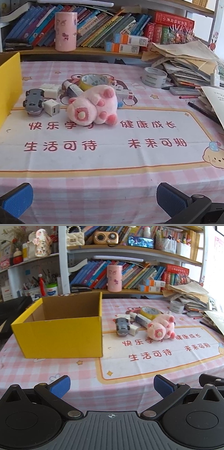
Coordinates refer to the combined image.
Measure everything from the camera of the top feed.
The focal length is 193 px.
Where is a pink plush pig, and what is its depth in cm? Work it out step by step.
Position in the image: (93, 108)
Opposite edges: (68, 105), (117, 104)
Apparent span = sqrt((117 - 68)^2 + (105 - 104)^2) = 49 px
True span ≈ 9.9 cm
Distance from the camera = focal length * true span / apparent span = 193 * 9.9 / 49 = 39.0 cm
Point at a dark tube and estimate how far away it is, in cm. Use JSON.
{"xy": [73, 91], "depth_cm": 46.0}
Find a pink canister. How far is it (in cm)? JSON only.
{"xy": [65, 32], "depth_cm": 65.3}
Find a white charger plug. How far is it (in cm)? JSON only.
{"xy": [52, 107], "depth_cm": 40.6}
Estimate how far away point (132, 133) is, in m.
0.396
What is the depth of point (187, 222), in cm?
6.2
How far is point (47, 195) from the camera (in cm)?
28.9
